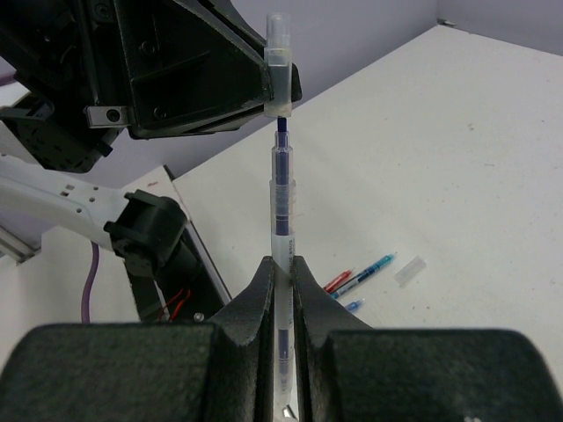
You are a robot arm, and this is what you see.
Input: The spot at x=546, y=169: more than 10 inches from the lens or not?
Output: Yep.
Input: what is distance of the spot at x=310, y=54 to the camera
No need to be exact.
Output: 29 inches.
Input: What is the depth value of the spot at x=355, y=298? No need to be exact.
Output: 17 inches.
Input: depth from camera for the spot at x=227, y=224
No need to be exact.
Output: 22 inches.
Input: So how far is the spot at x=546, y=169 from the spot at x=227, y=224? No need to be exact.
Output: 18 inches.
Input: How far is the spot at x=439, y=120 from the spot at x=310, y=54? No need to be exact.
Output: 12 inches.
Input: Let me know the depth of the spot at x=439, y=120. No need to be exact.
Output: 23 inches.
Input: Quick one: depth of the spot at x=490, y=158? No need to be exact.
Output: 20 inches.
